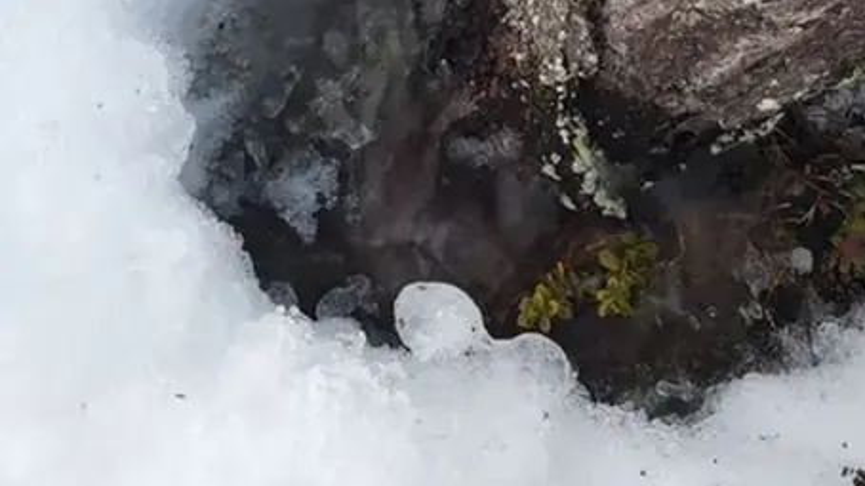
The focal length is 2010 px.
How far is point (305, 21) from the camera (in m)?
1.063
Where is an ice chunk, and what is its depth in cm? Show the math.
Location: (439, 321)
Edges: (395, 303), (488, 342)
Apparent size = √((488 − 395)² + (342 − 303)²) = 101 px
Real size ≈ 5.0 cm
Distance = focal length × real size / apparent size = 2010 × 5.0 / 101 = 99.5 cm
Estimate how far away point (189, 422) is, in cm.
90.1
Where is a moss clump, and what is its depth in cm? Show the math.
Location: (591, 281)
Edges: (517, 321), (656, 248)
Apparent size = √((656 − 517)² + (321 − 248)²) = 157 px
Real size ≈ 8.0 cm
Distance = focal length × real size / apparent size = 2010 × 8.0 / 157 = 102.4 cm
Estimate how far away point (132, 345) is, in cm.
90.5
